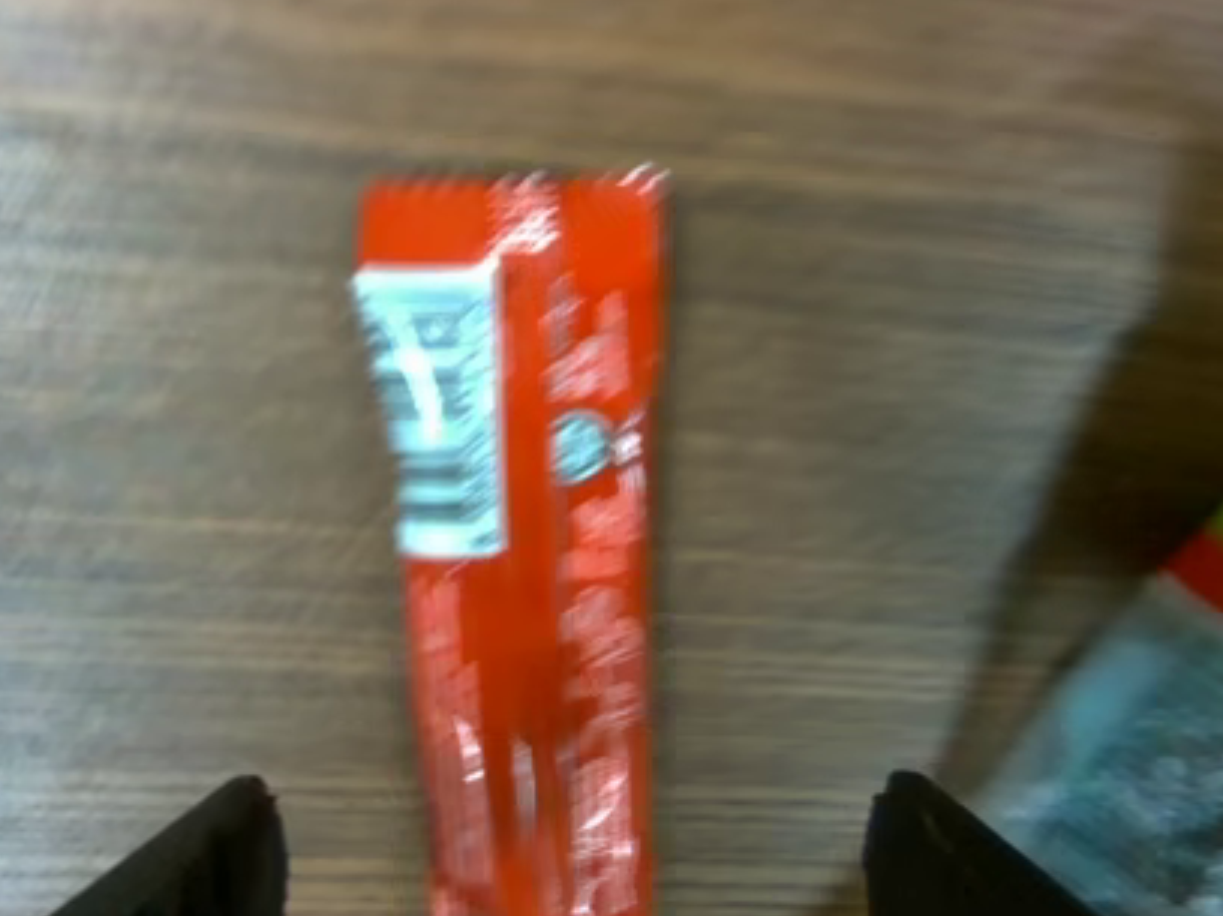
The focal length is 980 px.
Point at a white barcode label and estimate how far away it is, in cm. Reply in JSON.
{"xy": [431, 304], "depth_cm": 11.0}
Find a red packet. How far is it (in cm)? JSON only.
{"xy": [509, 268], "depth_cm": 11.0}
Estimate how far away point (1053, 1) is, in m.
0.117
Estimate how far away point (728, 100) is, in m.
0.116
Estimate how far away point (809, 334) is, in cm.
12.3
